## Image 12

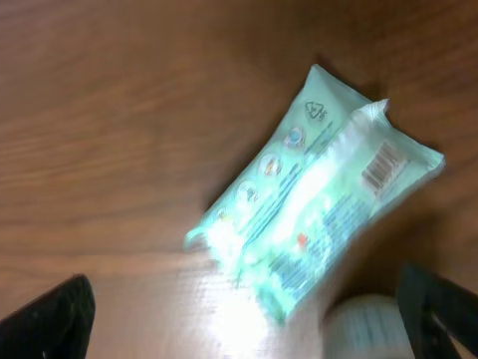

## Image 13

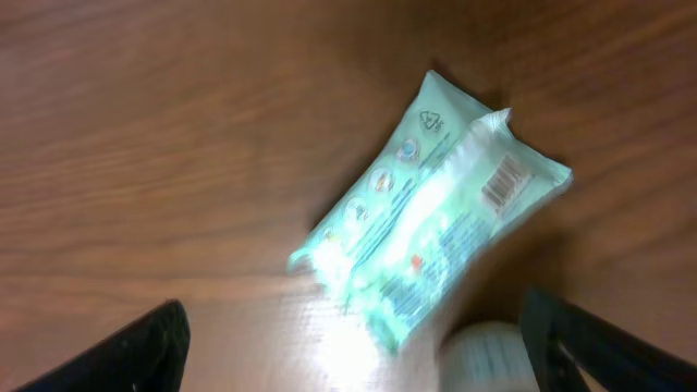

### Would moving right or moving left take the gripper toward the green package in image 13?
right

